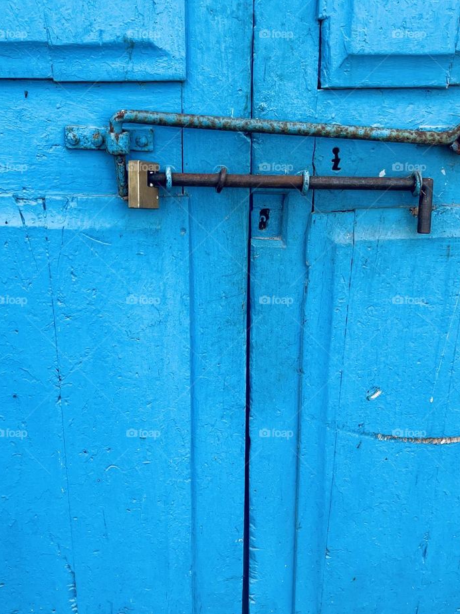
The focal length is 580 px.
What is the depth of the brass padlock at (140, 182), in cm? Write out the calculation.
Edge pixels: (143, 161), (142, 209)
Real size ≈ 7.6 cm
Apparent size = √((143 - 142)² + (209 - 161)²) = 48 px
Depth = focal length · real size / apparent size = 580 · 7.6 / 48 = 91.8 cm
